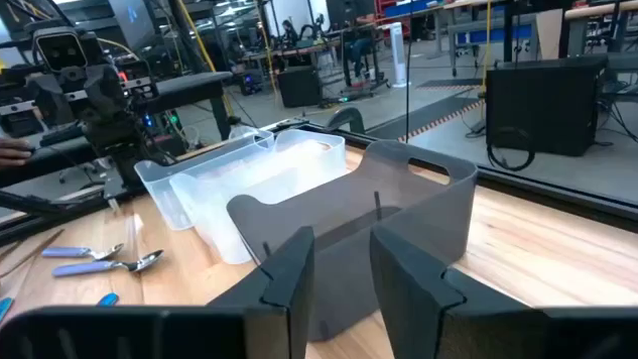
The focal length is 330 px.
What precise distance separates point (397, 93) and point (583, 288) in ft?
14.258

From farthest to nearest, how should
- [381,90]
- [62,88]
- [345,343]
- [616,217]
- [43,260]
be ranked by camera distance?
[381,90] → [43,260] → [62,88] → [616,217] → [345,343]

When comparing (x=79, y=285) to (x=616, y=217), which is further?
(x=79, y=285)

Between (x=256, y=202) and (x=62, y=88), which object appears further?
(x=62, y=88)

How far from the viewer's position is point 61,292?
37.1 centimetres

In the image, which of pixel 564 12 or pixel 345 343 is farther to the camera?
pixel 564 12

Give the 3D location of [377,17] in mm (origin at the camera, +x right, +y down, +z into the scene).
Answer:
(780, -2163, 4354)

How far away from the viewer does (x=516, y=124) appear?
209.2 centimetres

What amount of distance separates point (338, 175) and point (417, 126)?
2.827 metres

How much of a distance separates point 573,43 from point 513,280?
110.76 inches

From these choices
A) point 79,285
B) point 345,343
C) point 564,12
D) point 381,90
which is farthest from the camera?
point 381,90

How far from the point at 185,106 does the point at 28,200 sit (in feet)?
2.002

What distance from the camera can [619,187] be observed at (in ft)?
5.471

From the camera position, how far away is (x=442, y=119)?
3.079m

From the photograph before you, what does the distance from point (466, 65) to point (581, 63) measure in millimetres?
2876

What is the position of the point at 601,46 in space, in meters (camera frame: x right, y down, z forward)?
(2.037, -0.957, 2.358)

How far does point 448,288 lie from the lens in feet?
0.213

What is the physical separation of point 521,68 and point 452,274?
2336 millimetres

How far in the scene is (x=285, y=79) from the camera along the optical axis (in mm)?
4391

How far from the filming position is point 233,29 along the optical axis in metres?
4.588

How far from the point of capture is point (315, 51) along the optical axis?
14.858 feet

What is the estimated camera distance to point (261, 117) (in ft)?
13.735

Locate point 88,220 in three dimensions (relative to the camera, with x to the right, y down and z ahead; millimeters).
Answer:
(-394, 70, 546)
